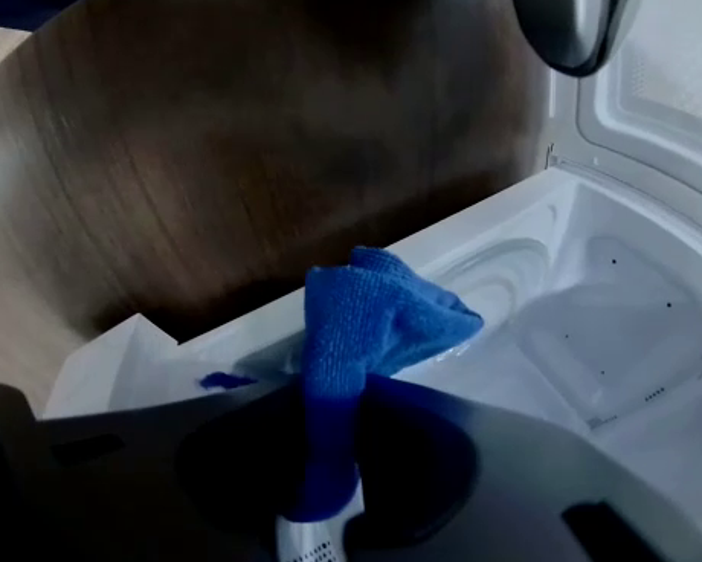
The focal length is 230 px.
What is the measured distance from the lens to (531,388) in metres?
0.291

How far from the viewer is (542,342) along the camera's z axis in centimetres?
27.8

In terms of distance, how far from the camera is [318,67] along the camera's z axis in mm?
84

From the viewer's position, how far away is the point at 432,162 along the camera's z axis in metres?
0.140

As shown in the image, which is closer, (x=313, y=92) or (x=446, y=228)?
(x=313, y=92)

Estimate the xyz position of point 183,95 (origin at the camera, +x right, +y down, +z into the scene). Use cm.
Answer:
(-7.4, -8.3, 6.9)

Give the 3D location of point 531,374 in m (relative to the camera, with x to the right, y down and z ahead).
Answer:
(0.278, 0.148, 0.299)

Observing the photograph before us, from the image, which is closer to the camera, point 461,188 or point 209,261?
point 209,261

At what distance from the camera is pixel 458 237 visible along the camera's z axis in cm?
13.7

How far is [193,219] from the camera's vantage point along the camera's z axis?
106mm

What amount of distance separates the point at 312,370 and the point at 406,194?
0.123 metres

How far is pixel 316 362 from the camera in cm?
8.6

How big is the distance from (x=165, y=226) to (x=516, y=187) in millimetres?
244

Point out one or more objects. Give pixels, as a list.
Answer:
- cloth (360, 321)

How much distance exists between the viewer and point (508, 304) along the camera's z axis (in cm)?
21.0

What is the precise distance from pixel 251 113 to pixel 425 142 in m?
0.105

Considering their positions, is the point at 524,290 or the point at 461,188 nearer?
the point at 461,188

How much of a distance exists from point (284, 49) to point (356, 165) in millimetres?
71
